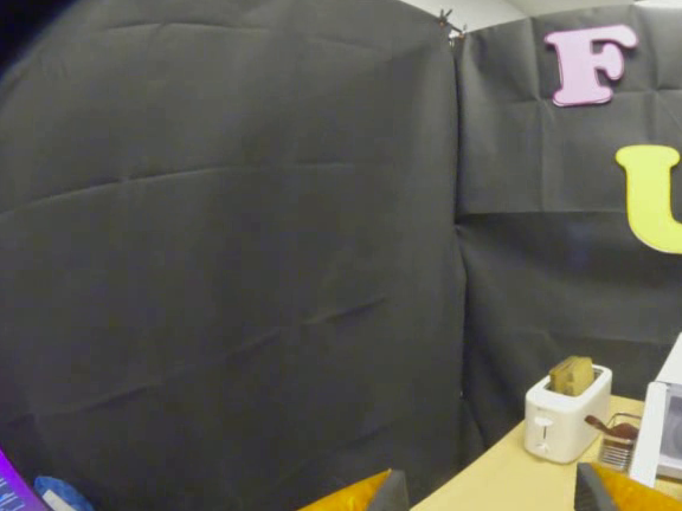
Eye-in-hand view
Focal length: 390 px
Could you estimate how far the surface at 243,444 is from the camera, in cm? 74.4
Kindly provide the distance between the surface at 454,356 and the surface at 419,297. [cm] 26.1
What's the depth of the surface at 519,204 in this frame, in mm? 1023
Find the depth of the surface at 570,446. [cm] 55.6
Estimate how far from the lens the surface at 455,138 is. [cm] 117.1
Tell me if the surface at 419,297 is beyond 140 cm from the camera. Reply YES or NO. NO
